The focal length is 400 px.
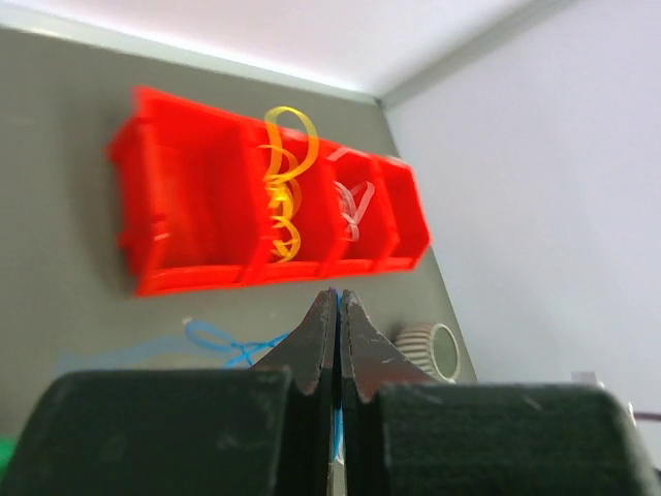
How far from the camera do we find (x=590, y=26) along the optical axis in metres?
0.683

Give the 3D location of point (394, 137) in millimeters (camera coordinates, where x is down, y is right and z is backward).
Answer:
(-253, 133, -922)

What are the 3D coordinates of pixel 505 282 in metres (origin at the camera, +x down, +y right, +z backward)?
(0.070, 0.350, -0.829)

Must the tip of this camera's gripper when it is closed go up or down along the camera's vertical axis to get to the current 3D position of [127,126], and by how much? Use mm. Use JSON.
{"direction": "up", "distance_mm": 131}

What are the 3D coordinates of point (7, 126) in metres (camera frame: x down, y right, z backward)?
(-0.103, -0.278, -0.338)

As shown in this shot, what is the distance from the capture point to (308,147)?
20.33 inches

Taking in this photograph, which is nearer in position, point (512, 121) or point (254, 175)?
point (254, 175)

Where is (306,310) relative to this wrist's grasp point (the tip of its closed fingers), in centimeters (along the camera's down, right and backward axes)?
(6.3, -4.0, -38.8)

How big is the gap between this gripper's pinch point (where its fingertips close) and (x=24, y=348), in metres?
0.289

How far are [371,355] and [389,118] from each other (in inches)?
35.55

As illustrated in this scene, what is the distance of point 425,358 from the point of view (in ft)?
1.963

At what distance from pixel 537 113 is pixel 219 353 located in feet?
2.297

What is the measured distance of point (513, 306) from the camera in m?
0.826

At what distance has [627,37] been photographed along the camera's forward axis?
657 mm

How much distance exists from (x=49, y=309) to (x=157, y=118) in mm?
195

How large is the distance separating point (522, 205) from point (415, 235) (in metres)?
0.248

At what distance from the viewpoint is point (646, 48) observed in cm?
64.6

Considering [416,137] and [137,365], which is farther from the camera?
[416,137]

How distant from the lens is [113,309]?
35.8 cm

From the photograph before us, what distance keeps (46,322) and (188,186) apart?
19.7 cm

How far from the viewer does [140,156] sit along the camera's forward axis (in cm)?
35.2

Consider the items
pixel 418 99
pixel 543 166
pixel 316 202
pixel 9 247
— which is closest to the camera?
pixel 9 247

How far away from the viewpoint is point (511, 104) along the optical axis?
0.773 metres

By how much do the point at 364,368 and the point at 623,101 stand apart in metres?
0.809

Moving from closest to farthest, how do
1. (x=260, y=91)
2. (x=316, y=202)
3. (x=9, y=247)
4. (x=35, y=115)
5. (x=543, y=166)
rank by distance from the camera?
(x=9, y=247) < (x=35, y=115) < (x=316, y=202) < (x=260, y=91) < (x=543, y=166)

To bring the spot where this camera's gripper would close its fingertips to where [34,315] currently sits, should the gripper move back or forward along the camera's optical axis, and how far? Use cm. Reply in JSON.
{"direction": "forward", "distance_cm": 16.5}

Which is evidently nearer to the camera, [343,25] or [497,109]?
[343,25]
